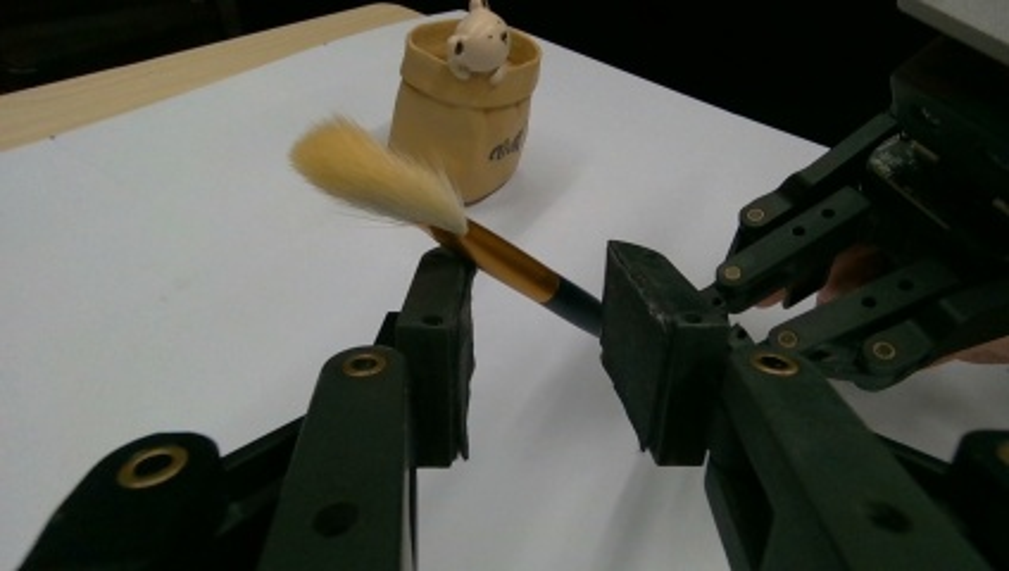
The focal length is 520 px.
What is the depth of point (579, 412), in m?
0.215
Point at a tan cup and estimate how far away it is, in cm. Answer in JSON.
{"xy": [460, 117], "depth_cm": 26.0}
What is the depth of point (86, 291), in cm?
21.5
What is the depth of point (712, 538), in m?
0.186
